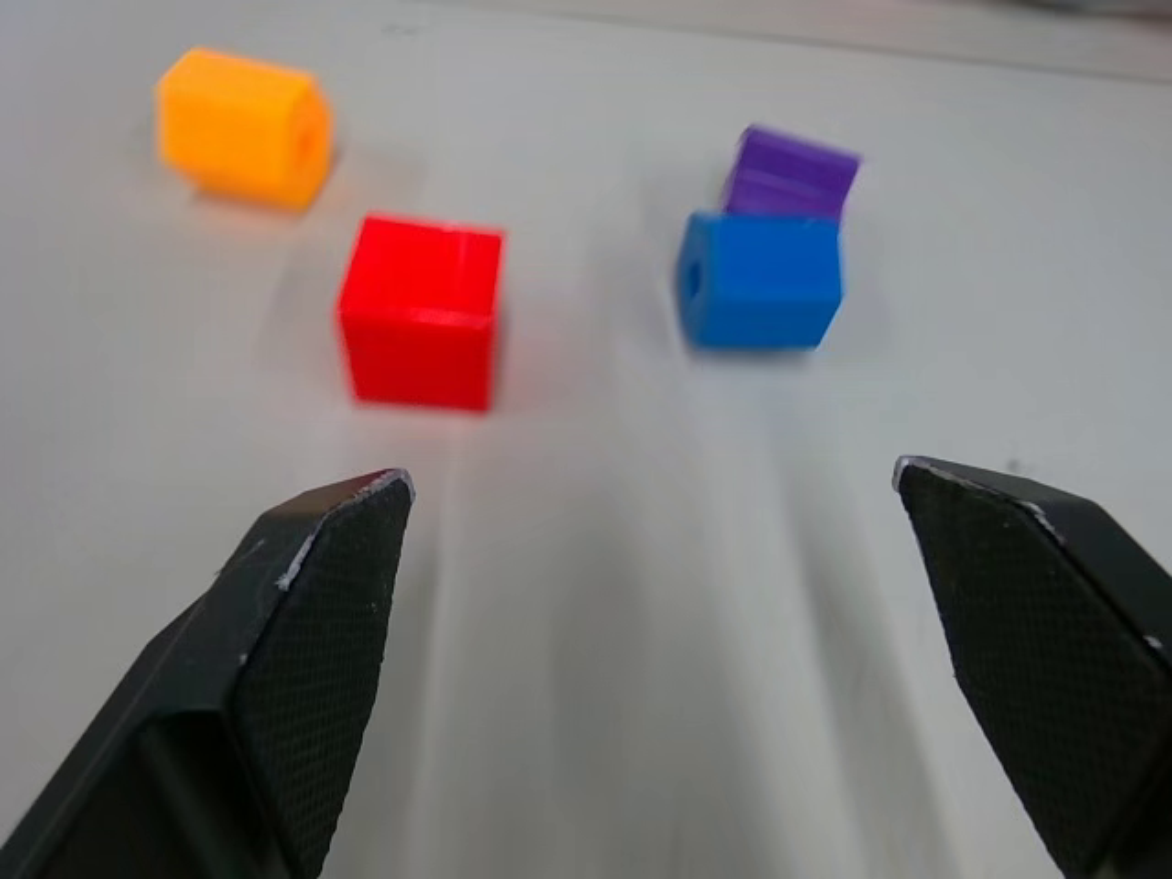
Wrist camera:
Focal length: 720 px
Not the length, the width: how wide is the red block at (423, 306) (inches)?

The red block at (423, 306): about 1.2 inches.

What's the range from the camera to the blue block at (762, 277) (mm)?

Around 162 millimetres.

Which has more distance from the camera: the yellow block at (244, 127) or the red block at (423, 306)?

The yellow block is deeper.

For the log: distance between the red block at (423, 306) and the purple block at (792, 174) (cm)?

10.8 centimetres or so.

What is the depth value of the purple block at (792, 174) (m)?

Close to 0.187 metres.

